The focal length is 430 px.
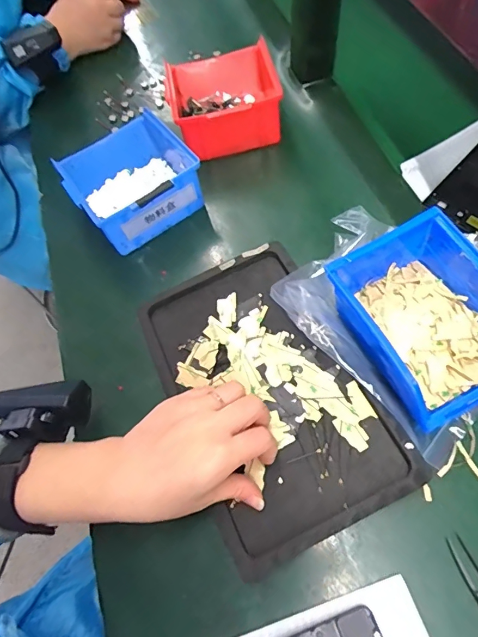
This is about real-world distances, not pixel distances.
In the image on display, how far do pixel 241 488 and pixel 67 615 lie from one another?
25.8cm

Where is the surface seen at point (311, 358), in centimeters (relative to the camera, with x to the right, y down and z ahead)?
(6.3, 3.4, 36.6)

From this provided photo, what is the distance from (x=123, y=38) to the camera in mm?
728

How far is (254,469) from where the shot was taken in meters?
0.331

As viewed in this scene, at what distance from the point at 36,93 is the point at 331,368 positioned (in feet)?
2.271

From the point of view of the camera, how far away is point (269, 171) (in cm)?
49.9

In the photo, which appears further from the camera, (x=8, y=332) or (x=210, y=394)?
(x=8, y=332)

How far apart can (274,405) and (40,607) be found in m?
0.311

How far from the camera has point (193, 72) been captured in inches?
21.93

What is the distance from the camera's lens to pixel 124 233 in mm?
443

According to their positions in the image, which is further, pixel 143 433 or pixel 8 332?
pixel 8 332

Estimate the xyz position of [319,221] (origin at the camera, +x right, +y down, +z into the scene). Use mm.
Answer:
(85, -101, 445)

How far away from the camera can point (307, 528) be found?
1.004ft

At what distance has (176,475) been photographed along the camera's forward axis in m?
0.270

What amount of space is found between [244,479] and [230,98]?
49.2 centimetres

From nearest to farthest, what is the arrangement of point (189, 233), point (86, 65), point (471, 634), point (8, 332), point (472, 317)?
point (471, 634)
point (472, 317)
point (189, 233)
point (86, 65)
point (8, 332)

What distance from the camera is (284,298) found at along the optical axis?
1.203ft

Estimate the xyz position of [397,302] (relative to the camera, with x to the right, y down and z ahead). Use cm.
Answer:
(13.6, -1.4, 36.4)

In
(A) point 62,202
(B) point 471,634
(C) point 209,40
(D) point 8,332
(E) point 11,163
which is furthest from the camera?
(D) point 8,332

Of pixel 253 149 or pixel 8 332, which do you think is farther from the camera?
pixel 8 332

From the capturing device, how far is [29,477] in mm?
281

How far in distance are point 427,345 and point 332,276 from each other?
0.311 feet

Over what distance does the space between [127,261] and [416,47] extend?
20.19 inches
